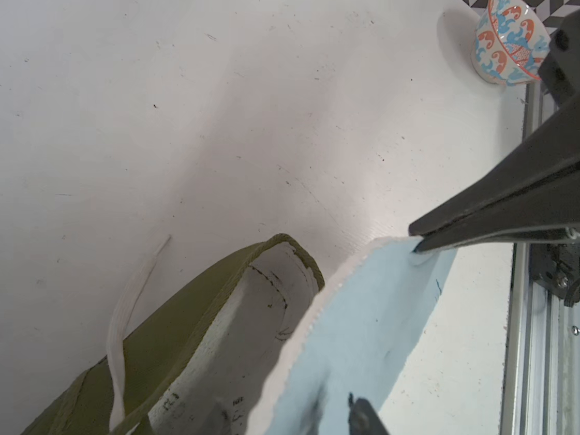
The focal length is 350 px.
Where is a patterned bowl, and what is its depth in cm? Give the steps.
Pixel: (512, 24)
Edge pixels: (497, 83), (525, 3)
Size in pixels = √((525 - 497)² + (83 - 3)²) = 85 px
Real size ≈ 10.7 cm
Distance from the camera = focal length · real size / size in pixels = 350 · 10.7 / 85 = 44.1 cm
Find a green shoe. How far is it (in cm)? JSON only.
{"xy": [264, 291], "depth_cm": 25.1}
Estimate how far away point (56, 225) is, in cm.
22.1
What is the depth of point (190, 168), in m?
0.27
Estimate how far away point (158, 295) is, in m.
0.23
